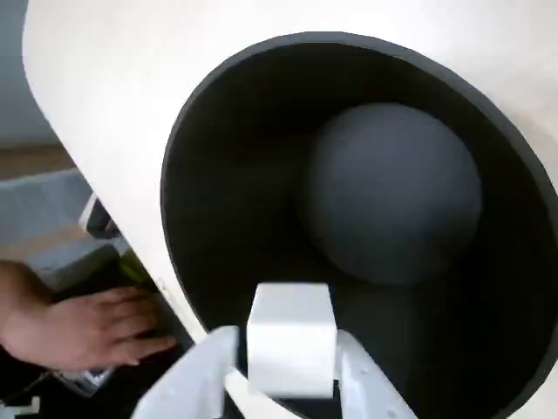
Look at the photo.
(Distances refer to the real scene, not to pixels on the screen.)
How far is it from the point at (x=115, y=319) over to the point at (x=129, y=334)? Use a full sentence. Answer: distance from the point at (x=115, y=319) to the point at (x=129, y=334) is roughly 0.020m
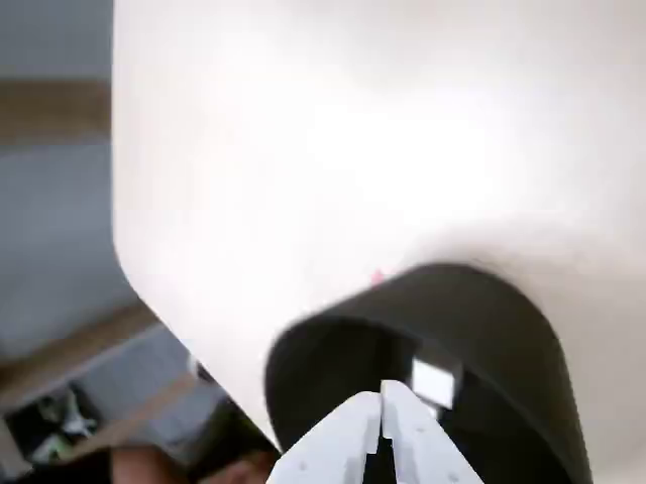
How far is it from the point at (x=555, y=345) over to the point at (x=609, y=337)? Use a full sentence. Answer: distance from the point at (x=555, y=345) to the point at (x=609, y=337) is roughly 0.029m
